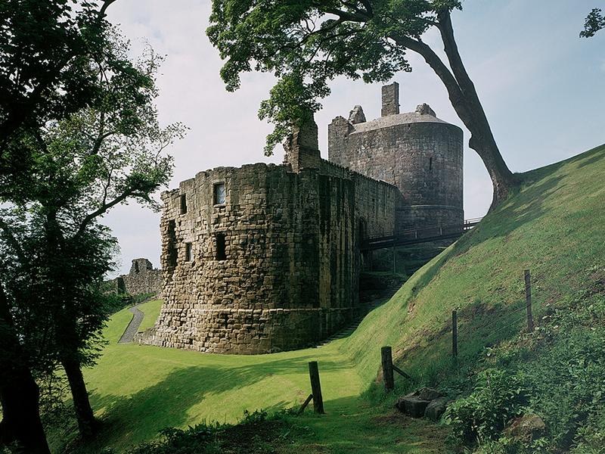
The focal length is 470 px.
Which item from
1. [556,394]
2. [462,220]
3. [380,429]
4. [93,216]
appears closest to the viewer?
[556,394]

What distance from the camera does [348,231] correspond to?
938 inches

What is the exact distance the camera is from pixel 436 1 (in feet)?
53.4

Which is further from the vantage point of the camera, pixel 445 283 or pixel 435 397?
pixel 445 283

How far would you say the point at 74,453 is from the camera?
611 inches

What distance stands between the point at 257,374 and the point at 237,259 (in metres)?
6.88

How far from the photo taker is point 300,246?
21594 millimetres

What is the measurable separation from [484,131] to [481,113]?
75cm

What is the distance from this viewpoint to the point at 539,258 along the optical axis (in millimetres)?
11328

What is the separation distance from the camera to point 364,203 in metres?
32.0

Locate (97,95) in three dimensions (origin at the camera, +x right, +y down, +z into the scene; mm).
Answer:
(-5734, -3664, 13164)

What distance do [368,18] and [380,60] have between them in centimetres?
195

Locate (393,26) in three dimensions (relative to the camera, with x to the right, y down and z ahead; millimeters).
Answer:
(3037, -6667, 15711)

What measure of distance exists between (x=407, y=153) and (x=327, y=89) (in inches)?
751

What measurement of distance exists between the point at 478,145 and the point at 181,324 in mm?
16246

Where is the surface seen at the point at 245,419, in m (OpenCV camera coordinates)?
(-1.26, 4.24, 10.39)

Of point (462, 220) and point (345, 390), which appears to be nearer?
point (345, 390)

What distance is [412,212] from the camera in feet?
124

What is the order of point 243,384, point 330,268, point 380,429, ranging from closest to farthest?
point 380,429, point 243,384, point 330,268

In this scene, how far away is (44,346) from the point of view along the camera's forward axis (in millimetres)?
13695

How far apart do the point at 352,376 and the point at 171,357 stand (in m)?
10.2

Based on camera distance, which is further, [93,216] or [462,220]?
[462,220]

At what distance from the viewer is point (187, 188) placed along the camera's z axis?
968 inches
